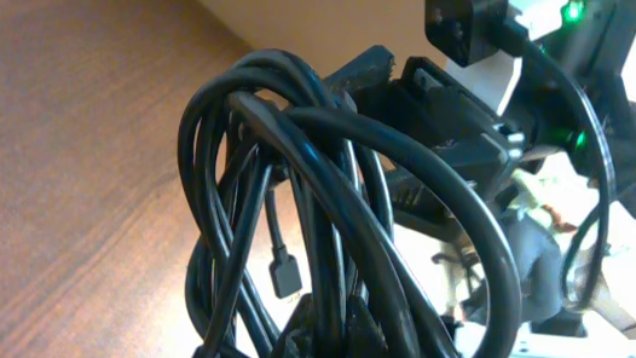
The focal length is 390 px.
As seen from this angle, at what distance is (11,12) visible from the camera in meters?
0.501

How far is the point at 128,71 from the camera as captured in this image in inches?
22.56

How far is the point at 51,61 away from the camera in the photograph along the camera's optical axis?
1.637 ft

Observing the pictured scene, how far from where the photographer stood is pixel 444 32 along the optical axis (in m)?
0.219

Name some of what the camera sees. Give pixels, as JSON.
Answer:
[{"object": "small dark plug", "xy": [281, 276]}, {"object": "cables", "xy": [313, 201]}]

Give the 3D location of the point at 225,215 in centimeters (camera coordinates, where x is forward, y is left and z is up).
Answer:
(13.4, 3.1, -1.2)

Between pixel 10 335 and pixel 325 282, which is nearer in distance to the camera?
pixel 325 282

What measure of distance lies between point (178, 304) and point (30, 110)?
269 mm

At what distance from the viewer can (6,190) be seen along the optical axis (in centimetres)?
38.6

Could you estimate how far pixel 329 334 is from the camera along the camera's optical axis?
0.238ft

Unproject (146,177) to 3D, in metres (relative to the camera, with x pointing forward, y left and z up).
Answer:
(0.496, 0.211, 0.002)

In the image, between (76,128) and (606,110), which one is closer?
(606,110)

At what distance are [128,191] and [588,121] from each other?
1.491 ft

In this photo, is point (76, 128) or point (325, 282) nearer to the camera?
point (325, 282)

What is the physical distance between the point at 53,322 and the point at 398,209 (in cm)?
32.6

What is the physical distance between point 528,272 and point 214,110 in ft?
7.546

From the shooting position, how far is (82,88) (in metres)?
0.506

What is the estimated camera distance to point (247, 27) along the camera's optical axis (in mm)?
837
